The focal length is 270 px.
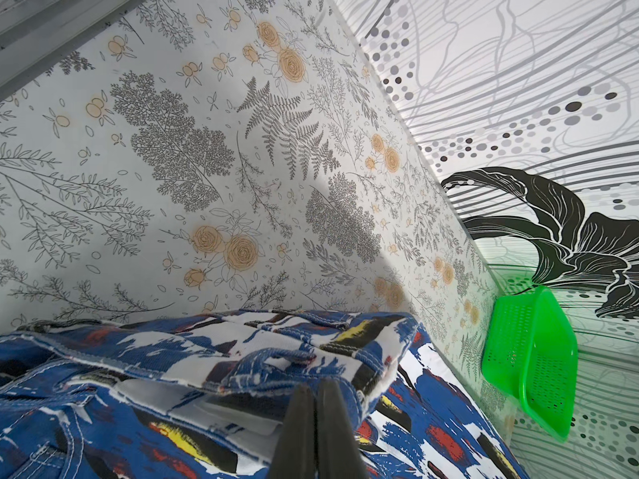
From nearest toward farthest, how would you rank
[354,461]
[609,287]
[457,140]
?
[354,461], [457,140], [609,287]

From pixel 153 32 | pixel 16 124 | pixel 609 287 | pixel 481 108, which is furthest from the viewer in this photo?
pixel 609 287

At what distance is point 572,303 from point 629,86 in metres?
0.537

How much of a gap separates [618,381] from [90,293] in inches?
45.59

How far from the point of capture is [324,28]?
39.7 centimetres

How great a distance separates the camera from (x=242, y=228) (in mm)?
311

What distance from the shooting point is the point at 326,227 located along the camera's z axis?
15.21 inches

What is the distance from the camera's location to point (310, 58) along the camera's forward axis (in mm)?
379

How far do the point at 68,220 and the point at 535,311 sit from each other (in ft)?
2.646

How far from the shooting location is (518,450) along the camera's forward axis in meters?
0.781

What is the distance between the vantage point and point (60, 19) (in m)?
0.224

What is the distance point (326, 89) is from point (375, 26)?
0.126 m

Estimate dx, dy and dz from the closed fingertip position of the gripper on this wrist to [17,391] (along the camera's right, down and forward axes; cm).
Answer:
(-18.4, 3.7, 6.4)

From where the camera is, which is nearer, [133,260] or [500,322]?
[133,260]

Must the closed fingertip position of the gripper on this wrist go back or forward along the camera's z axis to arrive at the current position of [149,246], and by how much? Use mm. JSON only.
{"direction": "forward", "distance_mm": 158}

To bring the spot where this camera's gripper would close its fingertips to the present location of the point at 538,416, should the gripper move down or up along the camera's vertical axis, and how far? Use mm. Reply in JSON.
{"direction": "down", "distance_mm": 322}

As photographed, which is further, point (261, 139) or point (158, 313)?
point (261, 139)

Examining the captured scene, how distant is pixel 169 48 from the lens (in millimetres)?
270

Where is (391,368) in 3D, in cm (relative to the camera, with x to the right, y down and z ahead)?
(3.3, 5.6, 12.6)

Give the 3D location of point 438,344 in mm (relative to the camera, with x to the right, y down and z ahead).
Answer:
(239, 198, 551)

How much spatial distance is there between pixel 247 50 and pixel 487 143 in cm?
41.4

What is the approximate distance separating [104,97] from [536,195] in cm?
65.6

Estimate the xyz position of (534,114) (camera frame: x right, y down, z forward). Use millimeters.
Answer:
(319, -174, 411)

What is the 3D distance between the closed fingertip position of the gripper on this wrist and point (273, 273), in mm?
245

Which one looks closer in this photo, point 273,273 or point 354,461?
point 354,461

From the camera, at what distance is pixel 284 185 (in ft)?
1.140

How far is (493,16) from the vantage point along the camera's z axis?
1.145ft
